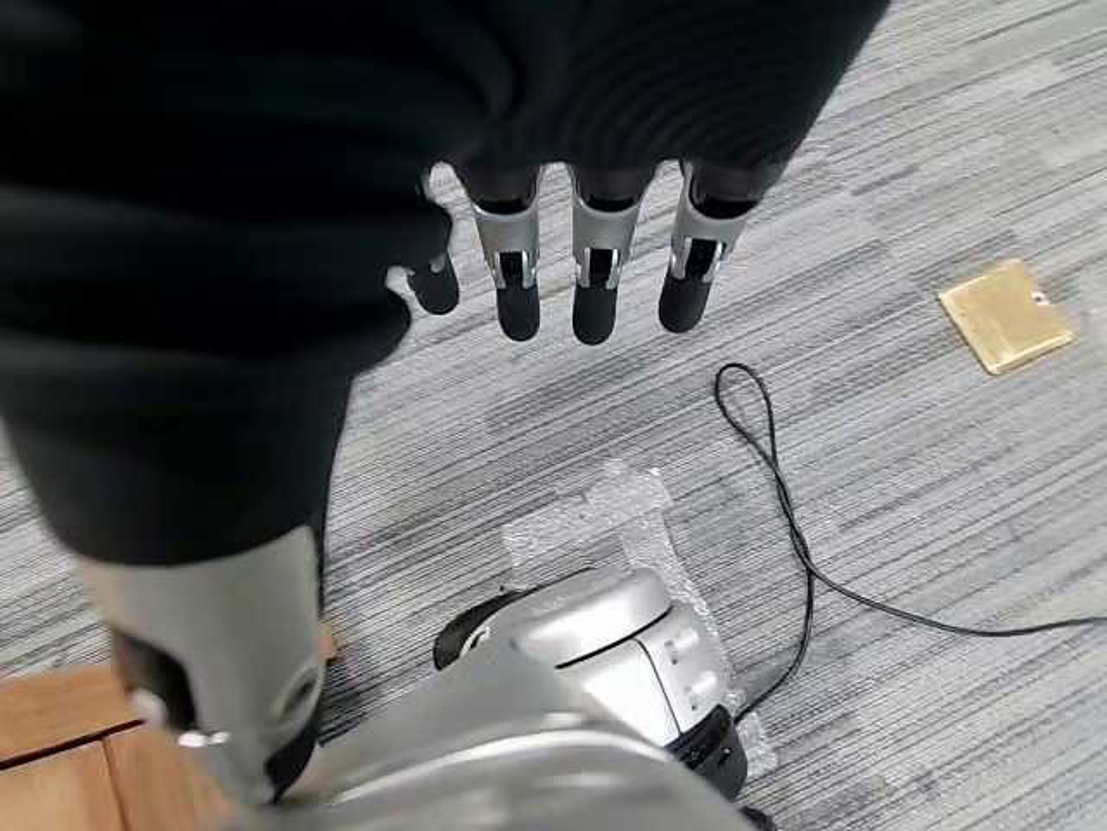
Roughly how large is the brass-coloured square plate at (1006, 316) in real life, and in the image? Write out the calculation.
True size ≈ 11.8 cm
Edge pixels: (985, 273), (1028, 360)
Apparent size = √((1028 − 985)² + (360 − 273)²) = 97 px
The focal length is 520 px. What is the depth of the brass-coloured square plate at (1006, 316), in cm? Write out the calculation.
Depth = focal length × true size / apparent size = 520 × 11.8 / 97 = 63.3 cm
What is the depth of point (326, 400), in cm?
7.2
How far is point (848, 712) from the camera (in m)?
0.54
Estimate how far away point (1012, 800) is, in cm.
50.0
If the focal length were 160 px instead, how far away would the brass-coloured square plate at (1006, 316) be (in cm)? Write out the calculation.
Depth = focal length × true size / apparent size = 160 × 11.8 / 97 = 19.5 cm
